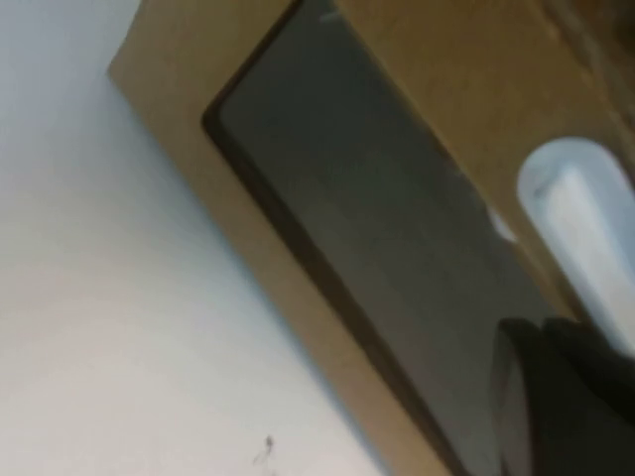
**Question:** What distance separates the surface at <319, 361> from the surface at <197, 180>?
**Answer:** 98 millimetres.

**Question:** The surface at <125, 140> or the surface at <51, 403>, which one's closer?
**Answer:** The surface at <51, 403>.

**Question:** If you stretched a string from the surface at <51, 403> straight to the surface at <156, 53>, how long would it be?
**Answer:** 145 millimetres.

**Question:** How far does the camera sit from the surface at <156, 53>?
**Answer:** 252 millimetres.

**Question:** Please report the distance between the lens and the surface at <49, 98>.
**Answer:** 273 millimetres.

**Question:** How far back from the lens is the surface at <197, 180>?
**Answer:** 266 millimetres.

